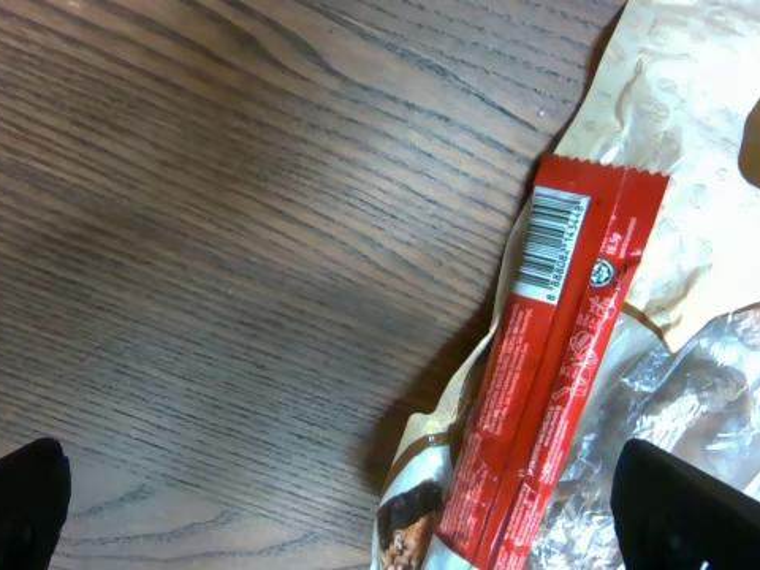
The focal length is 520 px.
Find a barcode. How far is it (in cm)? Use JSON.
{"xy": [559, 206], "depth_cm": 14.9}
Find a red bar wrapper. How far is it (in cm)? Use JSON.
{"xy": [594, 206], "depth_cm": 14.5}
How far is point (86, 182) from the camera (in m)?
0.152
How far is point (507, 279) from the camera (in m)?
0.163
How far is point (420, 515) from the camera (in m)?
0.169
